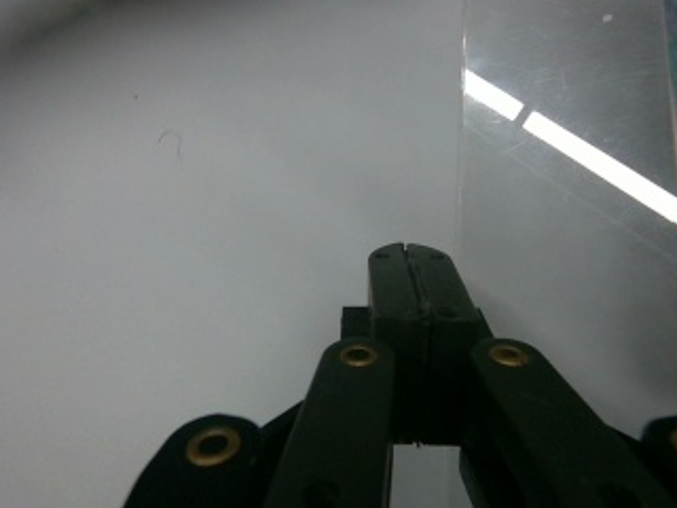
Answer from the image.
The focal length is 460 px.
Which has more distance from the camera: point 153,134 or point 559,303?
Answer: Point 153,134.
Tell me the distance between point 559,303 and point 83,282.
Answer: 13.7 cm.
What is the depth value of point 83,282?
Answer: 14.1 cm.
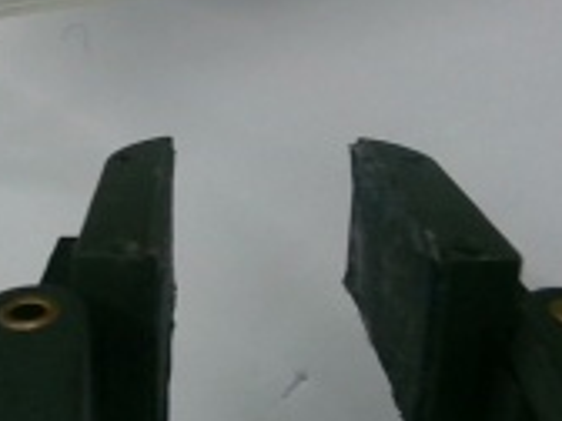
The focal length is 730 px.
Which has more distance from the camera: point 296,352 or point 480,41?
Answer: Point 480,41.
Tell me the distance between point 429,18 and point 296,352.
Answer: 9.6 cm.
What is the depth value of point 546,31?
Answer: 18.3 cm.
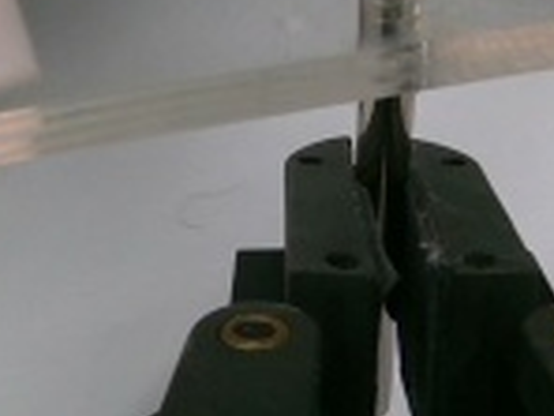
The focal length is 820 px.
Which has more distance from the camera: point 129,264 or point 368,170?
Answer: Point 129,264.
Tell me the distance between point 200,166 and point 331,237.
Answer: 9.5 cm.
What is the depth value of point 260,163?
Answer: 18.0 cm.
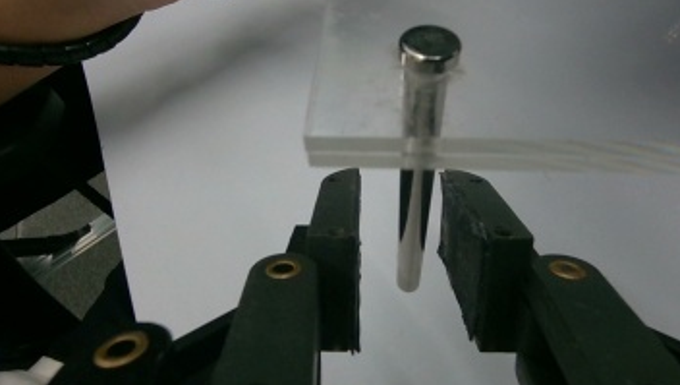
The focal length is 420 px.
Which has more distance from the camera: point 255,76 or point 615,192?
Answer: Point 255,76.
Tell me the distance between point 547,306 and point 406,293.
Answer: 8.8 cm.
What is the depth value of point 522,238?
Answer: 6.9 cm.
